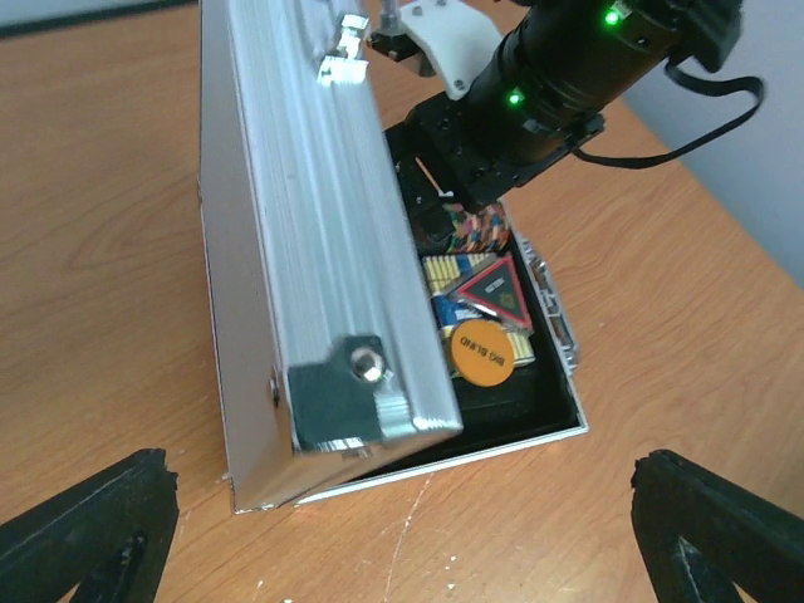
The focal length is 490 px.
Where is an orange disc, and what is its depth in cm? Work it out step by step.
Location: (481, 351)
Edges: (482, 319), (482, 386)
Span in the image = 386 - 319 = 67 px
Real span ~ 4.8 cm
Distance = focal length * real span / span in the image = 490 * 4.8 / 67 = 35.1 cm
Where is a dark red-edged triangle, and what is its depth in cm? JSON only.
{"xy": [495, 289], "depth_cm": 36.1}
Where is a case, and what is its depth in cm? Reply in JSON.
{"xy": [342, 401], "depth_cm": 8.3}
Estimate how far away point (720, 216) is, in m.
0.547
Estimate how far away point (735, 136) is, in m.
0.579
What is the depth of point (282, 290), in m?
0.088
